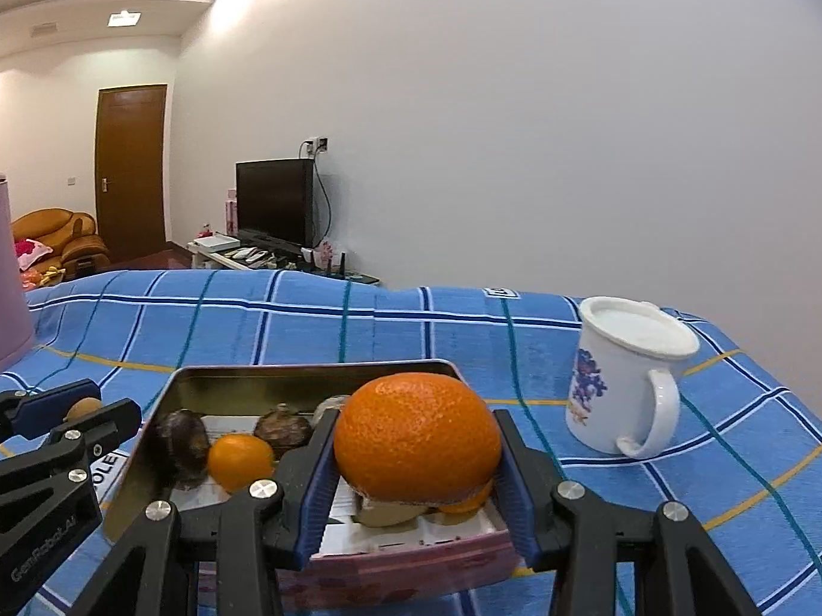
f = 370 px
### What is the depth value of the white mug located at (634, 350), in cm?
20.4

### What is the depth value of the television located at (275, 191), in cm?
180.5

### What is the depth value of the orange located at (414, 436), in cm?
8.6

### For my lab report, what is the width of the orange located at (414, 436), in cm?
4.4

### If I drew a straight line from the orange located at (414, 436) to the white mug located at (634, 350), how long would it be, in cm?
18.4

